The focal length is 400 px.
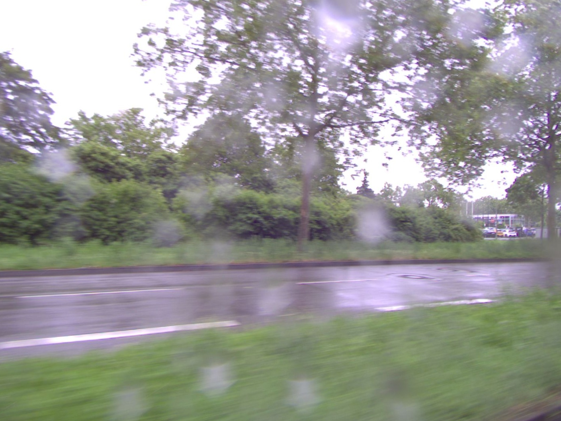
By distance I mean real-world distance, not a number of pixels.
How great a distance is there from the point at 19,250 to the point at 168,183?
56.0ft

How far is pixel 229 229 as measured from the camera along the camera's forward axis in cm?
2337

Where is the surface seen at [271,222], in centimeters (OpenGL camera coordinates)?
(-53, -73, -2374)

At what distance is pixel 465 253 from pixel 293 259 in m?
8.60

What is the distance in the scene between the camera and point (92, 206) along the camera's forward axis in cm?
1900

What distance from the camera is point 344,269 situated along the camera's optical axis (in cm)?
1251

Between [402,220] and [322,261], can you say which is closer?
[322,261]

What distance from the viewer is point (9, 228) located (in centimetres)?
1661

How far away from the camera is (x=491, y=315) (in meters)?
5.60

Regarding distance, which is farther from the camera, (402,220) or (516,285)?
(402,220)

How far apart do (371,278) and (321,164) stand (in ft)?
37.9

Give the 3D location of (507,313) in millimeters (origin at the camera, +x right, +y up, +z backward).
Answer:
(3292, -1444, -5932)

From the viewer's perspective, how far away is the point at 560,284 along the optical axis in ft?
22.0

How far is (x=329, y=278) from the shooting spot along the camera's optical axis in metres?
10.7

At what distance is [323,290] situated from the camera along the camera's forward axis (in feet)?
28.7

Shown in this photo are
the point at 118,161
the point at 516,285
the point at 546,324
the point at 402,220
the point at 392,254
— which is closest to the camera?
the point at 546,324

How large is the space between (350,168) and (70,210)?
14.1 m

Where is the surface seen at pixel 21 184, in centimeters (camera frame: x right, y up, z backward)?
(-1157, 110, -1699)

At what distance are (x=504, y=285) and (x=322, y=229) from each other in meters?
19.6

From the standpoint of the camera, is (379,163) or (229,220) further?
(229,220)

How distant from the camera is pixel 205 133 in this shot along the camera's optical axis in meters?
14.3

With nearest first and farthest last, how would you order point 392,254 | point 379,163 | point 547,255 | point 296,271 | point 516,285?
point 516,285
point 296,271
point 392,254
point 379,163
point 547,255

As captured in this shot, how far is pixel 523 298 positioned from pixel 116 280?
969cm
